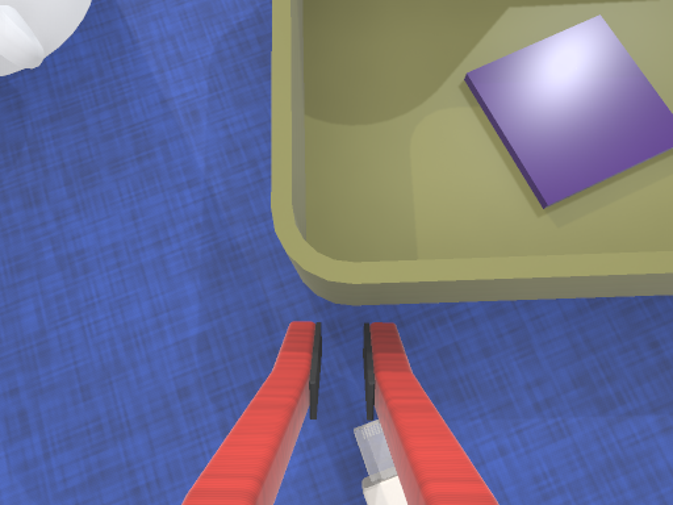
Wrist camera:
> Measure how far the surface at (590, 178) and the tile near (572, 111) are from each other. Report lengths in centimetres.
approx. 2.6cm
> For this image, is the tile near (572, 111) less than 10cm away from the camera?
nope
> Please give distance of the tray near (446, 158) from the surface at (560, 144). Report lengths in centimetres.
approx. 3.9cm
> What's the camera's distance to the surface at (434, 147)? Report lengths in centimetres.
approx. 16.6cm
